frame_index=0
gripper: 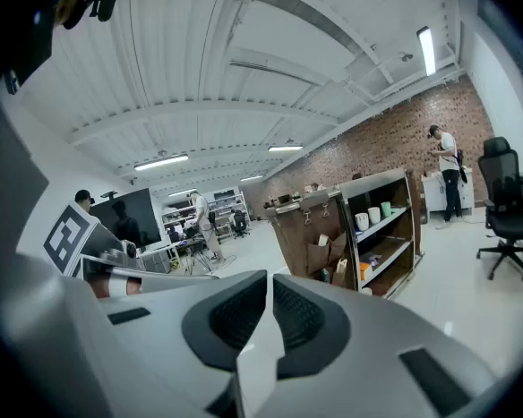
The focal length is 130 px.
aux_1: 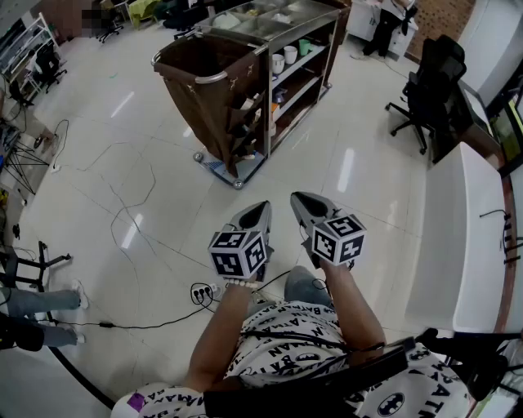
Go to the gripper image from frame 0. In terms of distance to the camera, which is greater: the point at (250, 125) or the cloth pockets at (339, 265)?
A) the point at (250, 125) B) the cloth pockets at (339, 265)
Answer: A
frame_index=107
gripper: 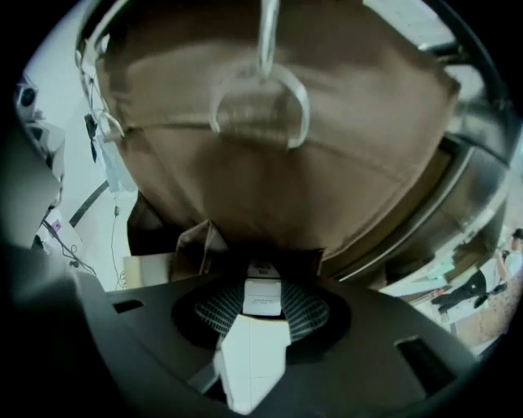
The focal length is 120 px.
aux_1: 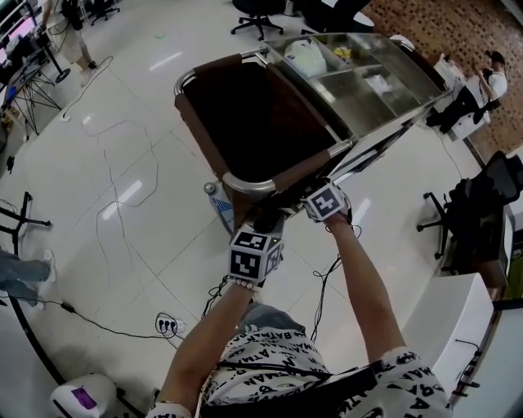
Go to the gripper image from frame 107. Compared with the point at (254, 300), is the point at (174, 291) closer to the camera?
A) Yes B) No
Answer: A
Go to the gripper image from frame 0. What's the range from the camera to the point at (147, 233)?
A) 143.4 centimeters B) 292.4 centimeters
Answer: A
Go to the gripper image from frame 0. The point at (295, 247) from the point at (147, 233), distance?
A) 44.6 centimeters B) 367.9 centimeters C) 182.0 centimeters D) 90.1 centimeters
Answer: C
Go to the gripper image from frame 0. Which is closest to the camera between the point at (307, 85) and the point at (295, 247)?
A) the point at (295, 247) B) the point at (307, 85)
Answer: A
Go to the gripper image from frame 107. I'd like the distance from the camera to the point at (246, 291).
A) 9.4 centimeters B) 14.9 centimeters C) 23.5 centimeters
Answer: A
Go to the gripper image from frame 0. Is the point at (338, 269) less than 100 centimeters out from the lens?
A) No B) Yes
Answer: B
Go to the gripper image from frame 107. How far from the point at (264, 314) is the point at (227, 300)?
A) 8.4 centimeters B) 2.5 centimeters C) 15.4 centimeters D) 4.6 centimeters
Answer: D
